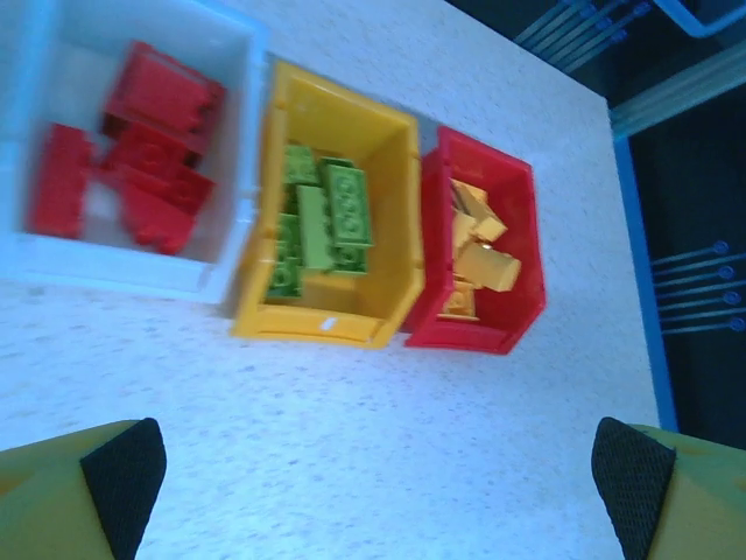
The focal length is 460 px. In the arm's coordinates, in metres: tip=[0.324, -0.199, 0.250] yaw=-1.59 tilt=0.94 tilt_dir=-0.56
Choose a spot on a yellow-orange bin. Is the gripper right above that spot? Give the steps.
Yellow-orange bin: pixel (374, 125)
Where the gripper would land: (159, 425)
Offset right in the image ≈ 0.113 m
Offset up in the image ≈ 0.222 m
Image right, in the arm's axes = (cos(yaw), sin(yaw)) = (cos(-1.59), sin(-1.59)) = (-0.019, -1.000)
Image up, in the arm's axes = (-sin(yaw), cos(yaw)) = (1.000, -0.019)
Move = offset right * image right + offset up * image up = 0.113 * (-0.019, -1.000) + 0.222 * (1.000, -0.019) = (0.220, -0.117) m
Goal = tip + move = (0.324, -0.199) + (0.220, -0.117) = (0.544, -0.316) m
Length of the move = sqrt(0.220^2 + (-0.117)^2) = 0.249 m
Lined up (within 0.02 m)? 0.249 >= 0.02, so no
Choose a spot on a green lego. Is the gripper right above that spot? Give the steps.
Green lego: pixel (345, 189)
Where the gripper would land: (159, 425)
Offset right in the image ≈ 0.106 m
Offset up in the image ≈ 0.178 m
Image right, in the arm's axes = (cos(yaw), sin(yaw)) = (cos(-1.59), sin(-1.59)) = (-0.019, -1.000)
Image up, in the arm's axes = (-sin(yaw), cos(yaw)) = (1.000, -0.019)
Move = offset right * image right + offset up * image up = 0.106 * (-0.019, -1.000) + 0.178 * (1.000, -0.019) = (0.176, -0.109) m
Goal = tip + move = (0.324, -0.199) + (0.176, -0.109) = (0.500, -0.308) m
Length of the move = sqrt(0.176^2 + (-0.109)^2) = 0.207 m
Lined up (within 0.02 m)? 0.207 >= 0.02, so no
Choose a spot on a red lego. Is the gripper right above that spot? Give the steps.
Red lego: pixel (65, 158)
Where the gripper would land: (159, 425)
Offset right in the image ≈ -0.076 m
Offset up in the image ≈ 0.145 m
Image right, in the arm's axes = (cos(yaw), sin(yaw)) = (cos(-1.59), sin(-1.59)) = (-0.019, -1.000)
Image up, in the arm's axes = (-sin(yaw), cos(yaw)) = (1.000, -0.019)
Move = offset right * image right + offset up * image up = -0.076 * (-0.019, -1.000) + 0.145 * (1.000, -0.019) = (0.146, 0.073) m
Goal = tip + move = (0.324, -0.199) + (0.146, 0.073) = (0.470, -0.126) m
Length of the move = sqrt(0.146^2 + 0.073^2) = 0.163 m
Lined up (within 0.02 m)? 0.163 >= 0.02, so no
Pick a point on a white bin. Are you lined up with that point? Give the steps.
White bin: pixel (71, 61)
Where the gripper would land: (159, 425)
Offset right in the image ≈ -0.086 m
Offset up in the image ≈ 0.224 m
Image right, in the arm's axes = (cos(yaw), sin(yaw)) = (cos(-1.59), sin(-1.59)) = (-0.019, -1.000)
Image up, in the arm's axes = (-sin(yaw), cos(yaw)) = (1.000, -0.019)
Move = offset right * image right + offset up * image up = -0.086 * (-0.019, -1.000) + 0.224 * (1.000, -0.019) = (0.226, 0.082) m
Goal = tip + move = (0.324, -0.199) + (0.226, 0.082) = (0.550, -0.117) m
Length of the move = sqrt(0.226^2 + 0.082^2) = 0.240 m
Lined up (within 0.02 m)? 0.240 >= 0.02, so no
